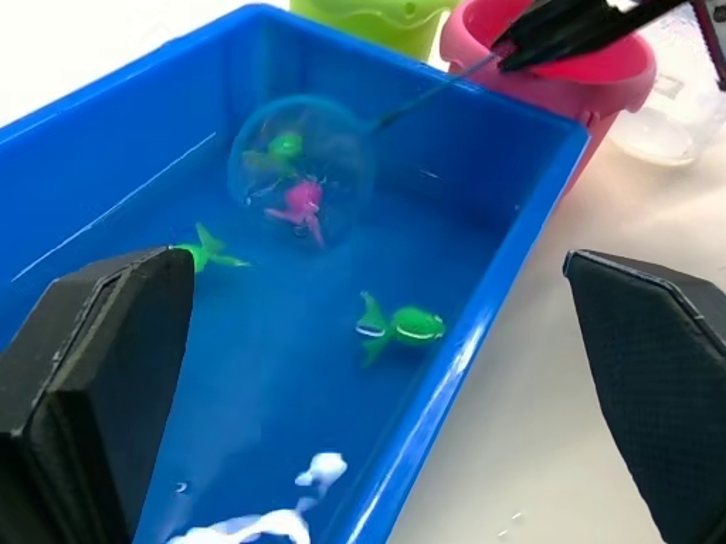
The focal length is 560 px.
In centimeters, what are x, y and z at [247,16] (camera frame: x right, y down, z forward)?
(-6.3, -13.9, 30.6)

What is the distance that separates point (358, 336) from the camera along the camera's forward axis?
0.248 metres

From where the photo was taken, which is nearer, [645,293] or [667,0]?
[645,293]

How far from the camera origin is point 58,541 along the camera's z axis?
2.38 inches

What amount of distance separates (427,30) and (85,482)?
338 mm

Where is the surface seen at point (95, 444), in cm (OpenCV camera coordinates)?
(-2.9, 1.9, 5.9)

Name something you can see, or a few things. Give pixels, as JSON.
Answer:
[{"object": "cup", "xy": [692, 75]}]

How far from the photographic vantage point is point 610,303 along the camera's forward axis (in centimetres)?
8.7

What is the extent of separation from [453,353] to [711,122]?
0.338 meters

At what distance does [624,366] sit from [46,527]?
7.8 centimetres

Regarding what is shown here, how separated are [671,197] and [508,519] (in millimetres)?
287

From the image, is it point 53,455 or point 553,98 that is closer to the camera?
point 53,455

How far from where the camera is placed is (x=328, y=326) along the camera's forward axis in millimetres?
251

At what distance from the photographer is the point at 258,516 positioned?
191mm

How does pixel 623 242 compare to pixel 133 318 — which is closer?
pixel 133 318

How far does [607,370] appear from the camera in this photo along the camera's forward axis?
0.088 meters

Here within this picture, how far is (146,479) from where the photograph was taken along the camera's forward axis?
0.237ft

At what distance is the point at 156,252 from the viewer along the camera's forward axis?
8.2cm
